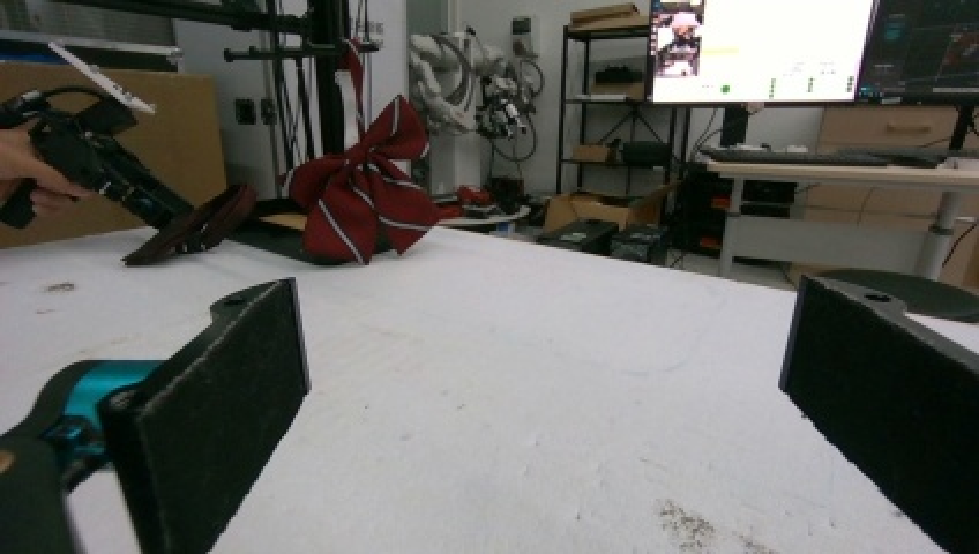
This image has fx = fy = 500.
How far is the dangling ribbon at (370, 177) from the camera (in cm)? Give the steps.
Physical size: about 14.7 cm
Edges: (332, 256), (407, 103)
Apparent size = sqrt((407 - 332)^2 + (256 - 103)^2) = 170 px
Depth = focal length * physical size / apparent size = 500 * 14.7 / 170 = 43.2 cm
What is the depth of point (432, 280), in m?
0.412
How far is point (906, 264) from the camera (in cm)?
158.7
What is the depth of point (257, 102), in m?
2.099
